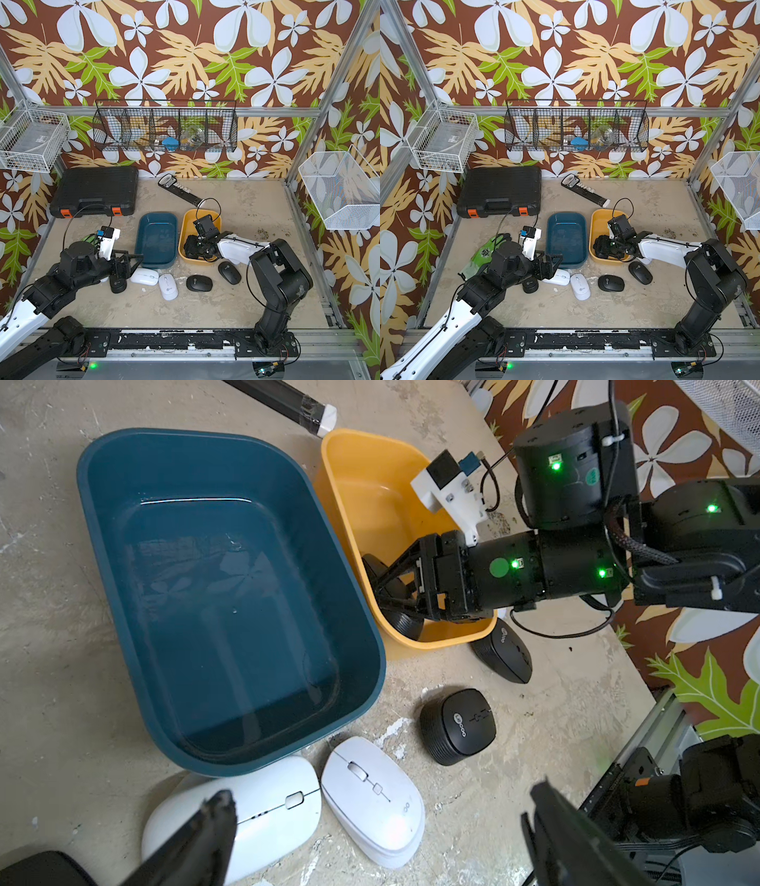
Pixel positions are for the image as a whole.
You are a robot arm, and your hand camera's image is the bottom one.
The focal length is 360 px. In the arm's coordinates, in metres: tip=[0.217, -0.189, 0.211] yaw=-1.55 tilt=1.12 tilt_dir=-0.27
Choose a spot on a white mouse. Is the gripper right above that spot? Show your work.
White mouse: at (266, 807)
Spot straight below the gripper: (252, 834)
Error right in the image ≈ 0.006 m
Error up in the image ≈ 0.014 m
Image right, in the arm's axes = (cos(yaw), sin(yaw)) = (cos(-1.55), sin(-1.55)) = (0.021, -1.000)
Image up, in the arm's axes = (-sin(yaw), cos(yaw)) = (1.000, 0.021)
Move = error right · image right + error up · image up = 0.006 · (0.021, -1.000) + 0.014 · (1.000, 0.021) = (0.014, -0.006) m
Goal = tip + move = (0.217, -0.189) + (0.014, -0.006) = (0.231, -0.195) m
Length of the move = √(0.014² + (-0.006)²) = 0.015 m
Lined up (within 0.02 m)? 0.015 < 0.02, so yes
